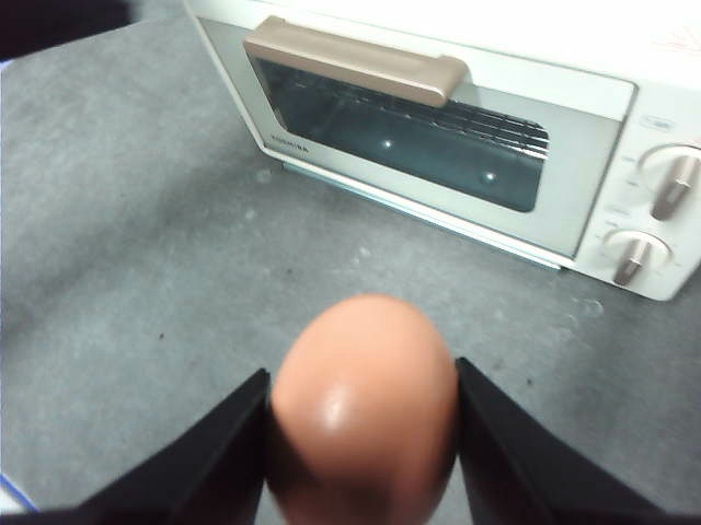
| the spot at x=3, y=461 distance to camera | 396 millimeters |
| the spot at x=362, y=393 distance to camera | 90 millimeters |
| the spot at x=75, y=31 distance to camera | 281 millimeters |
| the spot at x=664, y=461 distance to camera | 315 millimeters |
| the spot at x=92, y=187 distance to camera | 535 millimeters |
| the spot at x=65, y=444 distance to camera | 394 millimeters |
